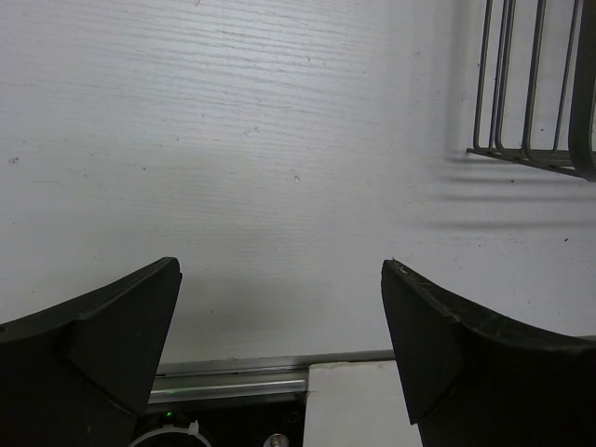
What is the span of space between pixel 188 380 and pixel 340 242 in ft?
0.480

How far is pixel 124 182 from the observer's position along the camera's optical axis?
0.225 m

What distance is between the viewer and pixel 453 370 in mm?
82

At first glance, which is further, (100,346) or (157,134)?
(157,134)

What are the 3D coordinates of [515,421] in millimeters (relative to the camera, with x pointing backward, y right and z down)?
(-63, 39, 34)

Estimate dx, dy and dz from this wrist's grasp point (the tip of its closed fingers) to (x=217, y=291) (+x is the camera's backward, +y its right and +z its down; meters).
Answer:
(-0.102, -0.045, 0.028)

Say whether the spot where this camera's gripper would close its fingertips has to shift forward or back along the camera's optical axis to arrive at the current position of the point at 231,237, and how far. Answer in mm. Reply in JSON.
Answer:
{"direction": "forward", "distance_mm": 98}

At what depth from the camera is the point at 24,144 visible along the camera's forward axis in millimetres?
209

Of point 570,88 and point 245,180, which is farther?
point 570,88

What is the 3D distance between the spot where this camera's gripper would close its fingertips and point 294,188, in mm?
112

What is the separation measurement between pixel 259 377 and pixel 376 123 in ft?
0.667

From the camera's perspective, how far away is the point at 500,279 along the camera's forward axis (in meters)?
0.309

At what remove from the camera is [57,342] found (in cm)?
7.4

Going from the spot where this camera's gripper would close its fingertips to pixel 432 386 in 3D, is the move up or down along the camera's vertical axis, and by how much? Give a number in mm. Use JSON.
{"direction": "down", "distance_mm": 25}

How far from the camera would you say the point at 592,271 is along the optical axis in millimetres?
333

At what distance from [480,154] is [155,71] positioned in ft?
0.772

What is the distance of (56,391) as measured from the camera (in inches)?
2.92

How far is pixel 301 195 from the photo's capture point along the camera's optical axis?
25.4 cm

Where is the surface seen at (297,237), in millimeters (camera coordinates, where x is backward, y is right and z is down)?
(-259, 5, 7)

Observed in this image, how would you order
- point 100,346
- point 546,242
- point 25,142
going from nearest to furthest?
1. point 100,346
2. point 25,142
3. point 546,242

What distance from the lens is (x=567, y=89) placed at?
0.955ft

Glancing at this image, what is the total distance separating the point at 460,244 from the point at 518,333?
9.39 inches

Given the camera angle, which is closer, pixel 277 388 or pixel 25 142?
pixel 25 142

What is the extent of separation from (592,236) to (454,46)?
21.7 centimetres

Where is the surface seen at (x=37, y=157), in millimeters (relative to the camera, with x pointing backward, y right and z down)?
(-212, -148, -41)

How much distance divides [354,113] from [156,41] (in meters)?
0.133

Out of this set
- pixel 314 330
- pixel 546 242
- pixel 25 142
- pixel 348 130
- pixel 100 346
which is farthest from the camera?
pixel 546 242
